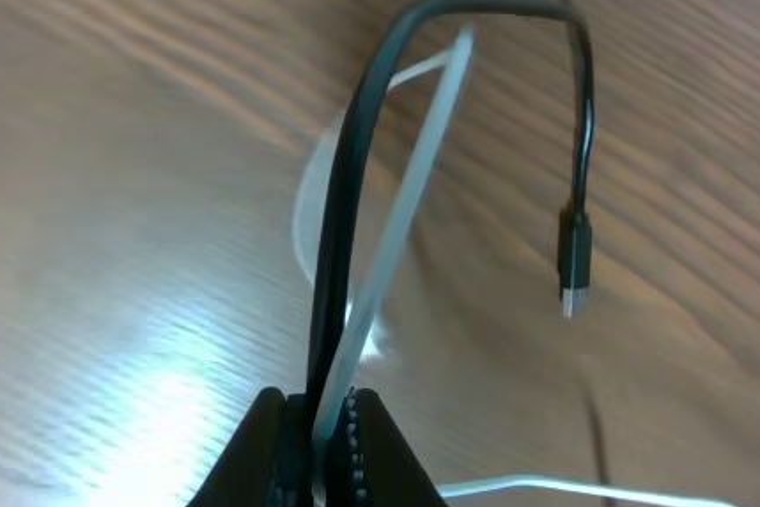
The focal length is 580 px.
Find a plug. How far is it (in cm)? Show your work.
Position in the image: (574, 229)
Edges: (574, 208), (574, 312)
Apparent size = 312 - 208 = 104 px
Actual size ≈ 4.7 cm
Distance = focal length × actual size / apparent size = 580 × 4.7 / 104 = 26.2 cm
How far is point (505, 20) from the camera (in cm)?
24.7
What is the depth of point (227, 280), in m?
0.252
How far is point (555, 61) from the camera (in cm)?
24.9
